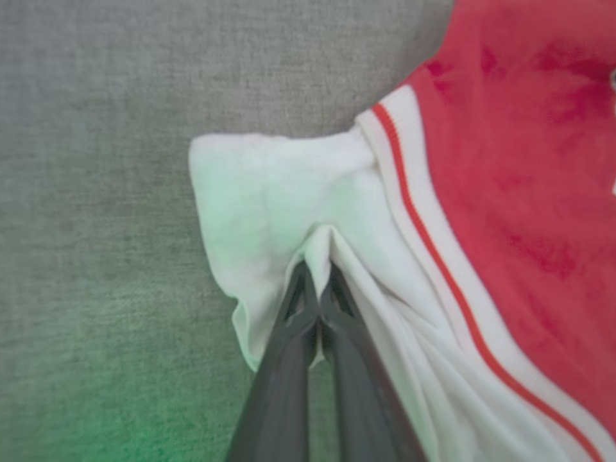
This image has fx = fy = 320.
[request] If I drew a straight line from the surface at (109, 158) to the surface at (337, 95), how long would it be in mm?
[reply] around 77mm
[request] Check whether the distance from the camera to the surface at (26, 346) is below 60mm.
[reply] no
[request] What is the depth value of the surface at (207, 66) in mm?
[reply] around 105mm
